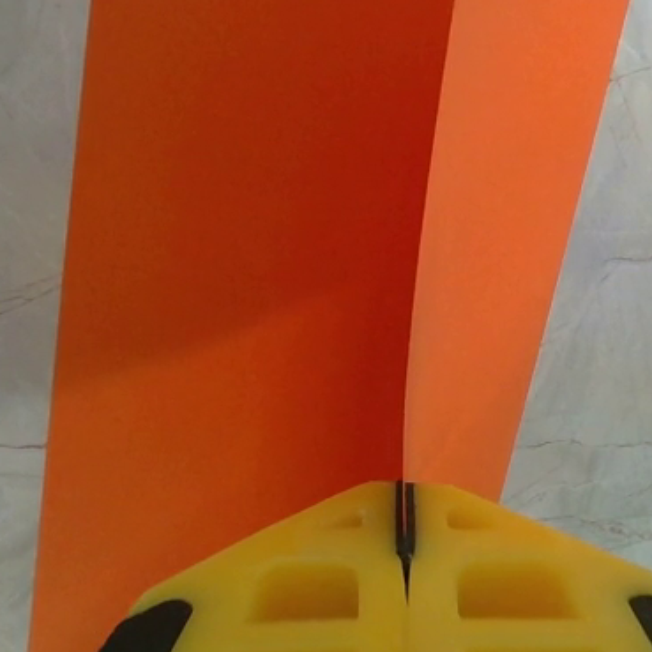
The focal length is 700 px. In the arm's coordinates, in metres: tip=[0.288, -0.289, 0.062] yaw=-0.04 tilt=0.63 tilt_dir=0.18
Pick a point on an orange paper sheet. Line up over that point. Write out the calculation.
Orange paper sheet: at (267, 126)
Where the gripper would land: (264, 391)
Offset right in the picture ~ 0.003 m
Offset up in the picture ~ 0.048 m
Picture right, in the arm's axes = (cos(yaw), sin(yaw)) = (cos(-0.04), sin(-0.04)) = (0.999, -0.040)
Picture up, in the arm's axes = (-sin(yaw), cos(yaw)) = (0.040, 0.999)
Move = offset right * picture right + offset up * picture up = 0.003 * (0.999, -0.040) + 0.048 * (0.040, 0.999) = (0.005, 0.048) m
New position = tip + move = (0.288, -0.289) + (0.005, 0.048) = (0.293, -0.241) m
Length of the move = sqrt(0.005**2 + 0.048**2) = 0.048 m
Lined up before the move (within 0.02 m)? 0.048 >= 0.02, so no
